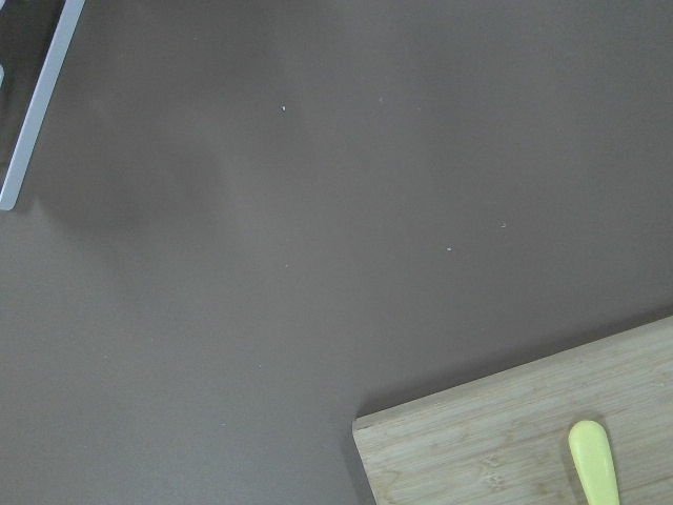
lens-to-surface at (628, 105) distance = 295 millimetres
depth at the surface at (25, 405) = 321 millimetres
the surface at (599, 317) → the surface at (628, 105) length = 130 millimetres
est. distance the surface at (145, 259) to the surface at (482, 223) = 214 millimetres
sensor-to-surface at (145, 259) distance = 313 millimetres
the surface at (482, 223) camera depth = 303 millimetres
